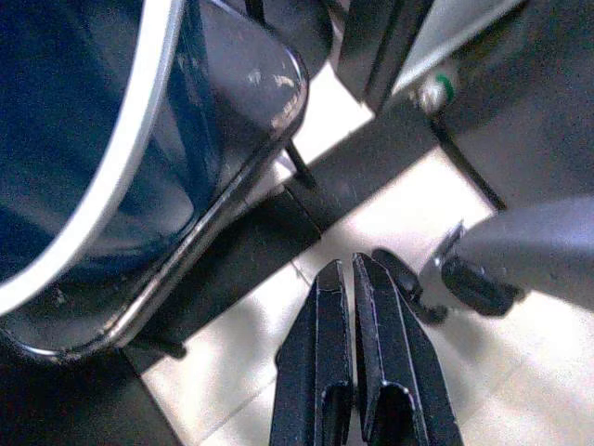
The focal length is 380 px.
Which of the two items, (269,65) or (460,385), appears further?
(460,385)

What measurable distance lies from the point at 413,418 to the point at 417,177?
76.6 cm

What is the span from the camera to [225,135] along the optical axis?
0.336 meters

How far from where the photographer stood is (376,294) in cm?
8.5

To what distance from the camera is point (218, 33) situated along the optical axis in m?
0.359

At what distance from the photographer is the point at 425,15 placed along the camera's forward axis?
0.536 m

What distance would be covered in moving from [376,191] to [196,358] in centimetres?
46.4

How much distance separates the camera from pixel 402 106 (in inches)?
31.79

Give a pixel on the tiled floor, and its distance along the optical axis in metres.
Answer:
[408,213], 0.766 metres

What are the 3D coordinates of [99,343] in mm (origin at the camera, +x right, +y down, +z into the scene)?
(-167, 99, 309)

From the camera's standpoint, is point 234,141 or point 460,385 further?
point 460,385

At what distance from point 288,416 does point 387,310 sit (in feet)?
0.097

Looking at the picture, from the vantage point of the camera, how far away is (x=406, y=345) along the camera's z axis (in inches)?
2.91

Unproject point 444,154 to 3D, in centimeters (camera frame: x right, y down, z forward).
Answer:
(30.3, -14.6, 80.2)

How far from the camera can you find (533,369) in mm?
719

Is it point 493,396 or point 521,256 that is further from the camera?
point 493,396

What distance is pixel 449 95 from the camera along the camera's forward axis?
742 millimetres

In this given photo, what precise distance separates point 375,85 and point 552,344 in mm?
608
